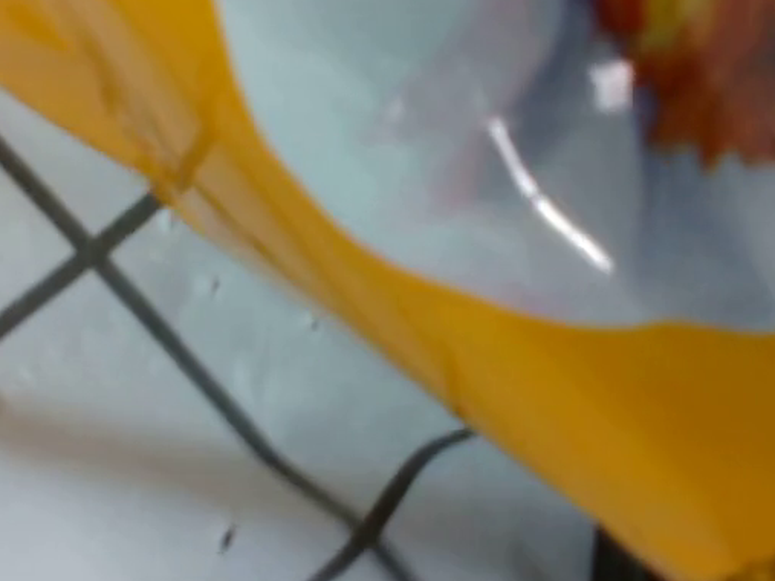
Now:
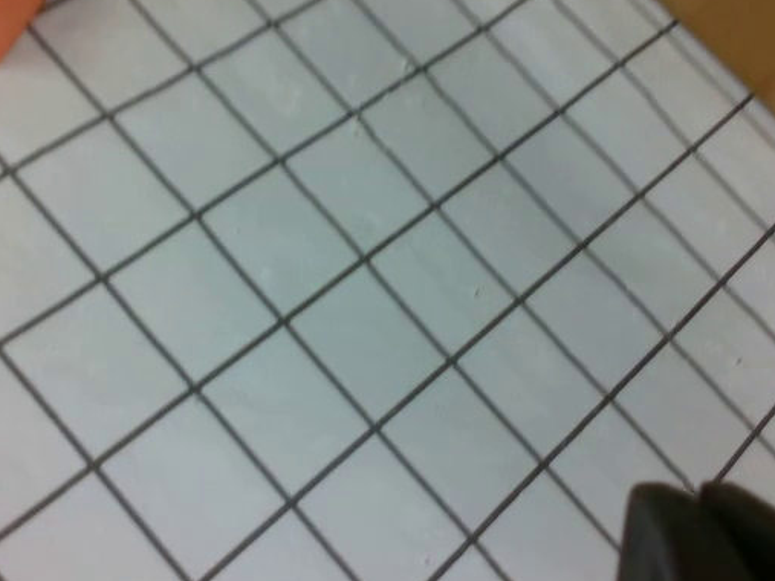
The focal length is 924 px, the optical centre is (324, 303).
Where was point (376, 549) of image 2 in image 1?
out of view
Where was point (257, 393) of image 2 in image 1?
out of view
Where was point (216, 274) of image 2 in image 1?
out of view
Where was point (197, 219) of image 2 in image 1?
out of view
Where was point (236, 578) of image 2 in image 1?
out of view
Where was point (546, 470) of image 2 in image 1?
out of view
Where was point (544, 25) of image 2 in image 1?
out of view
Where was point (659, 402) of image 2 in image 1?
out of view
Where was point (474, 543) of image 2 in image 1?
out of view
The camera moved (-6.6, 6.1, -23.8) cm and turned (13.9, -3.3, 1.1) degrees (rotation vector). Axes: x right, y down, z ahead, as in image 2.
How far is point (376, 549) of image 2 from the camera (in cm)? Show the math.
Match in image 1: out of view, so can't triangulate
Depth ≈ 29.3 cm
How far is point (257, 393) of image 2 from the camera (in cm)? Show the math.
Match in image 1: out of view, so can't triangulate
Depth ≈ 30.1 cm
